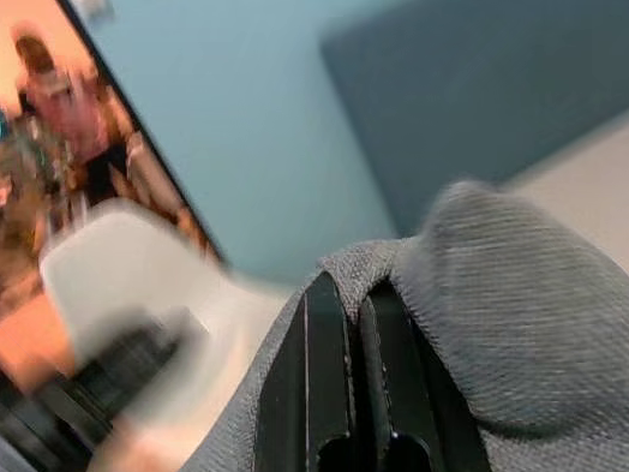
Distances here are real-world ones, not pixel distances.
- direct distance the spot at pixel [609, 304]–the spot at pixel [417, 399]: 2.9 cm.
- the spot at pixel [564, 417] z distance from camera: 6.6 cm.
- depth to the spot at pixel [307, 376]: 7.3 cm.
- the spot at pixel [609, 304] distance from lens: 6.7 cm.
